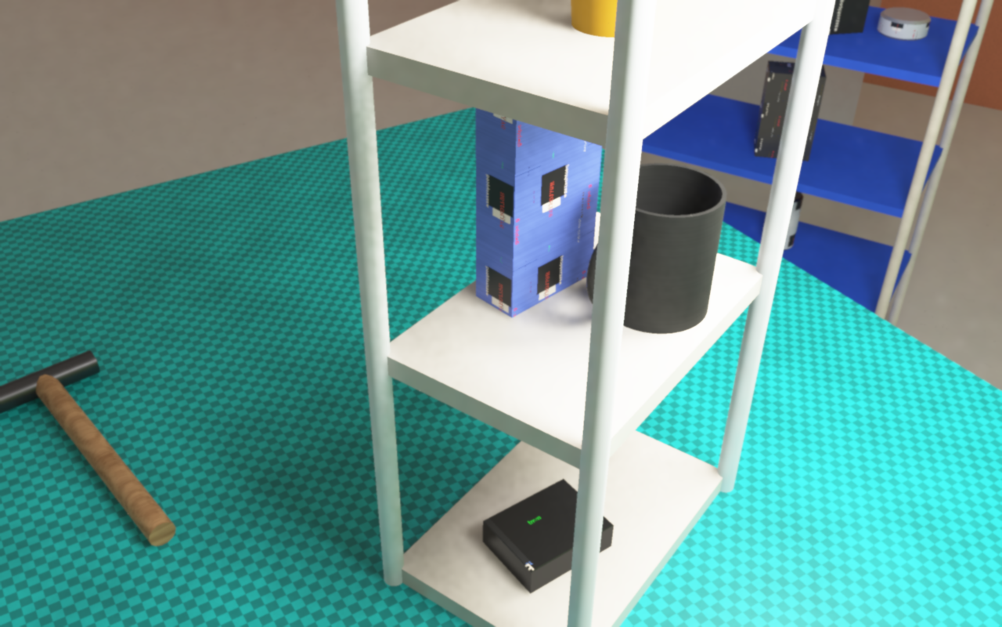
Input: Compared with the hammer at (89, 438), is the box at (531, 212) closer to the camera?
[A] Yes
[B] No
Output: A
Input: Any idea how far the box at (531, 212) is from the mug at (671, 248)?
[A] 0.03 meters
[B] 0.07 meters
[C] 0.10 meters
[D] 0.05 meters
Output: C
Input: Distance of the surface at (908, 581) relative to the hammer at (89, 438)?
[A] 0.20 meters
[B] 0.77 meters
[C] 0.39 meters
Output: B
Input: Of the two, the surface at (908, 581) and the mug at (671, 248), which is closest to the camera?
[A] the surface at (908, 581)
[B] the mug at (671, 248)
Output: B
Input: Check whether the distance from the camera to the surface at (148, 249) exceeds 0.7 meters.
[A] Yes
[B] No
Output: A
